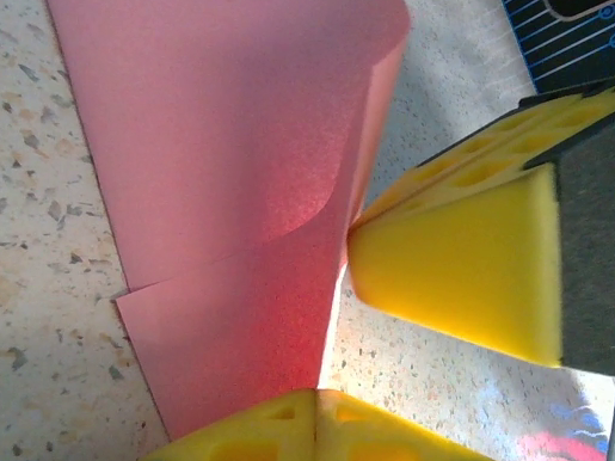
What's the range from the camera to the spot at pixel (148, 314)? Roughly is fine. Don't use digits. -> ninety-five millimetres
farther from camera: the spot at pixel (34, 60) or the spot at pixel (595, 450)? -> the spot at pixel (595, 450)
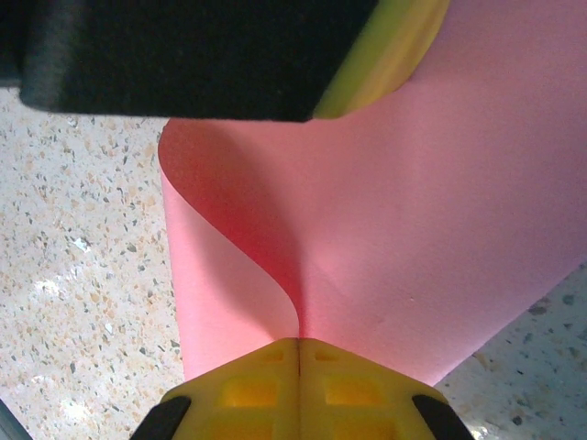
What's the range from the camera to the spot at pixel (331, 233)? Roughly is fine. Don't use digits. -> ninety-four millimetres
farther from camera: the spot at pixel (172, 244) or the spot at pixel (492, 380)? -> the spot at pixel (172, 244)
